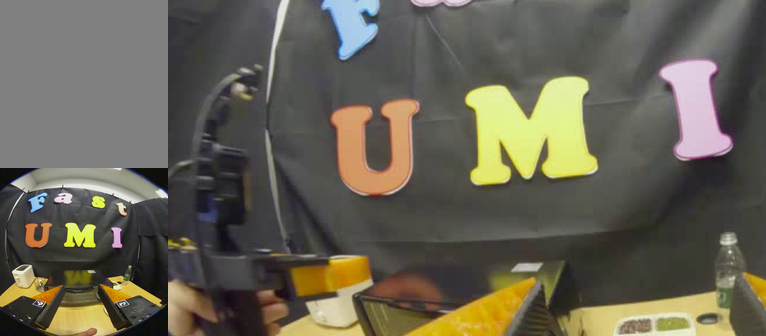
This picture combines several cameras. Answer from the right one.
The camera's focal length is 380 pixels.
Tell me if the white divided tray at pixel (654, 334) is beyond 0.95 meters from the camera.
no
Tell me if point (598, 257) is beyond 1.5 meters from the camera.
no
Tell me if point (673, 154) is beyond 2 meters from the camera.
no
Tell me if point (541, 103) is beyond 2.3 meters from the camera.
no
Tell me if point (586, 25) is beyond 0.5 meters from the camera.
yes
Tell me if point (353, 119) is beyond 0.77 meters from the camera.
yes
